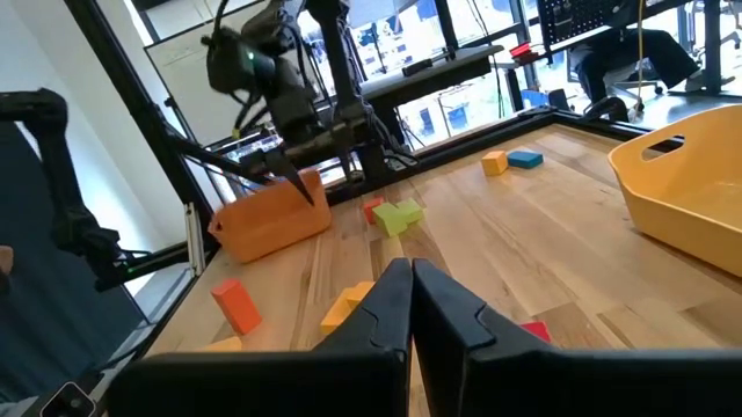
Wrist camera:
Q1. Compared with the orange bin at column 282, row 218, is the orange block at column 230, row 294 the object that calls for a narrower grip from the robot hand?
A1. yes

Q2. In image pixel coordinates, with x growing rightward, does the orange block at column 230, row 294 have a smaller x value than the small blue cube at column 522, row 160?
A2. yes

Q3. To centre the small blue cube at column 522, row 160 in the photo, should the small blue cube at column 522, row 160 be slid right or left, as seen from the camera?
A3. left

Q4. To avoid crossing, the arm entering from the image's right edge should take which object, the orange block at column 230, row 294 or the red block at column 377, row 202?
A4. the red block

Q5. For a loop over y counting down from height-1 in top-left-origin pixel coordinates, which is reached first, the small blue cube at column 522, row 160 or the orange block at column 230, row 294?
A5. the orange block

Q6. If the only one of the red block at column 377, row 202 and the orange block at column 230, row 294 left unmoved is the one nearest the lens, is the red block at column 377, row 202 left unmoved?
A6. no

